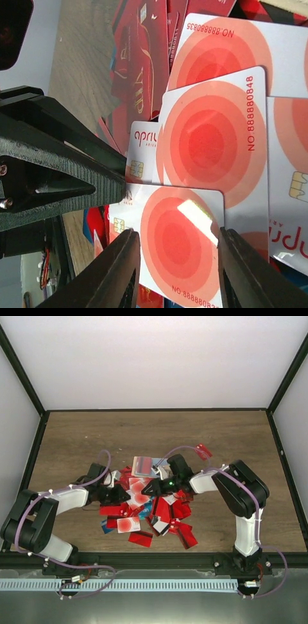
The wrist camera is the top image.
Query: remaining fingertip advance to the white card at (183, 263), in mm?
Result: 11 millimeters
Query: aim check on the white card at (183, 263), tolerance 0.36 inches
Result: No
